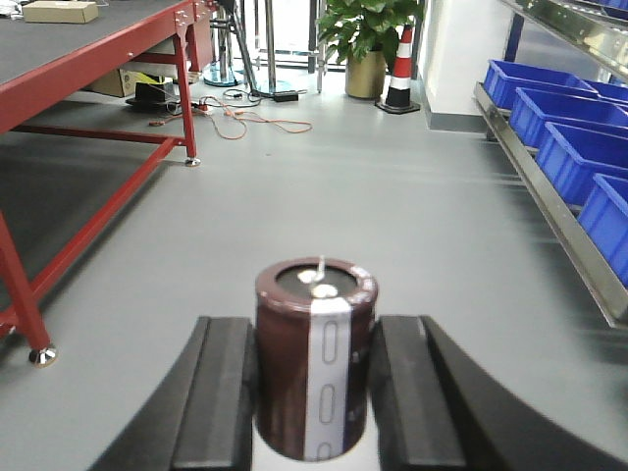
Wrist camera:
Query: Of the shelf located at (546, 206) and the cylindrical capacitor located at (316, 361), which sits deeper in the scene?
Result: the shelf
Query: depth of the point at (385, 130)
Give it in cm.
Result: 293 cm
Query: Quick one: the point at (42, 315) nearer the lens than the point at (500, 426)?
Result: no
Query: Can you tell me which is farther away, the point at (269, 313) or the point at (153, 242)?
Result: the point at (153, 242)
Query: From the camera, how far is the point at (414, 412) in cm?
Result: 9 cm
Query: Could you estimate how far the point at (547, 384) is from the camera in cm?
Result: 146 cm
